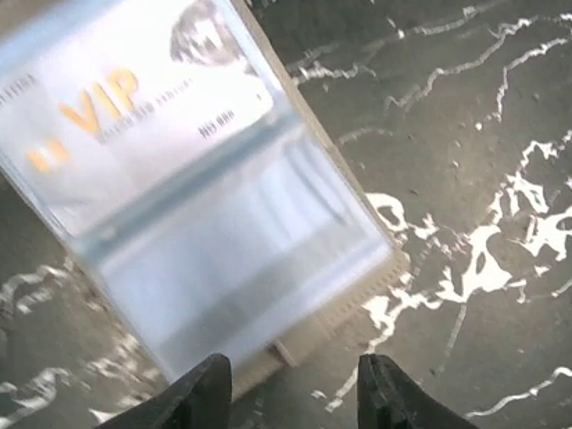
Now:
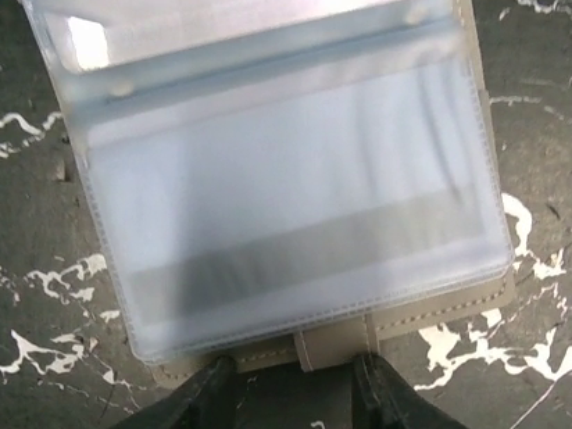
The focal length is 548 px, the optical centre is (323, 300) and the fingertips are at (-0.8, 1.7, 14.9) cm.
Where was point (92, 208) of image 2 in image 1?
[117, 311]
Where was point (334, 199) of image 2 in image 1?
[266, 249]
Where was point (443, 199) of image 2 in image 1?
[333, 224]
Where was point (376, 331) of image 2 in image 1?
[329, 323]
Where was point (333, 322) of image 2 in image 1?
[298, 326]
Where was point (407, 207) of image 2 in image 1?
[313, 238]
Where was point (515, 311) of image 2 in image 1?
[418, 267]
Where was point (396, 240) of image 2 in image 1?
[315, 261]
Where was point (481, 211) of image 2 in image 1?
[359, 223]
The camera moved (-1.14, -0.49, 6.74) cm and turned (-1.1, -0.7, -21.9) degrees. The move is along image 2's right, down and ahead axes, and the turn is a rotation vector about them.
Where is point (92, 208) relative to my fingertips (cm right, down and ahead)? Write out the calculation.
Same point in image 1: (117, 311)
Lens distortion: small
Without the rotation = (117, 311) rotated by (1.1, 0.7, 21.9) degrees = (137, 225)
Shift in x = 137 - 92 = 45 px
Pixels from centre = 137 - 323 = -186 px
Depth = (focal length * move right - pixels from centre * move ahead) / shift = (548 * (-1.14) - (-186) * 6.74) / 45 = (-624.72 - (-1253.64)) / 45 = 628.92 / 45 = 14.0 cm
Right of the camera = (x - centre x) * depth / focal length = (92 - 323) * 14.0 / 548 = -5.9 cm
Down from the camera = (y - centre y) * depth / focal length = (208 - 300) * 14.0 / 548 = -2.4 cm
Offset = (right, down, depth) - fingertips = (-5.9, -2.4, 14.0) - (-0.8, 1.7, 14.9) = (-5.1, -4.1, -0.9) cm
Between the fingers? no
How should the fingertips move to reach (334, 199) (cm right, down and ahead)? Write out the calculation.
Same point in image 1: (266, 249)
Lens distortion: small
Without the rotation = (266, 249) rotated by (1.1, 0.7, 21.9) degrees = (298, 222)
Shift in x = 298 - 334 = -36 px
Pixels from centre = 298 - 323 = -25 px
Depth = (focal length * move right - pixels from centre * move ahead) / shift = (548 * (-1.14) - (-25) * 6.74) / (-36) = (-624.72 - (-168.5)) / (-36) = -456.22 / (-36) = 12.7 cm
Right of the camera = (x - centre x) * depth / focal length = (334 - 323) * 12.7 / 548 = 0.3 cm
Down from the camera = (y - centre y) * depth / focal length = (199 - 300) * 12.7 / 548 = -2.3 cm
Offset = (right, down, depth) - fingertips = (0.3, -2.3, 12.7) - (-0.8, 1.7, 14.9) = (1.1, -4.0, -2.2) cm
Between the fingers? no
